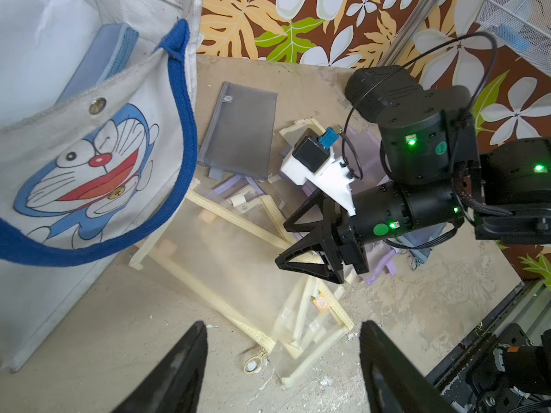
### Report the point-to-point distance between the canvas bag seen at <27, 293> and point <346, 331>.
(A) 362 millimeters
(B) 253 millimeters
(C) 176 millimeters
A

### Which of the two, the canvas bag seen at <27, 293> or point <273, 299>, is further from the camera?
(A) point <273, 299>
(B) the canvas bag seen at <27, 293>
A

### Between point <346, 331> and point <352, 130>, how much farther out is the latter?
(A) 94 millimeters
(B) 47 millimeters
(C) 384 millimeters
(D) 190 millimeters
D

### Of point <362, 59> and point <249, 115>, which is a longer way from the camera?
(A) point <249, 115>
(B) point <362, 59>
B

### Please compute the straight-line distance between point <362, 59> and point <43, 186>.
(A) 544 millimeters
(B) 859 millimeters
B

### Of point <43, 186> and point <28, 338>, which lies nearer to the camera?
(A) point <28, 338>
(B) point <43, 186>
B

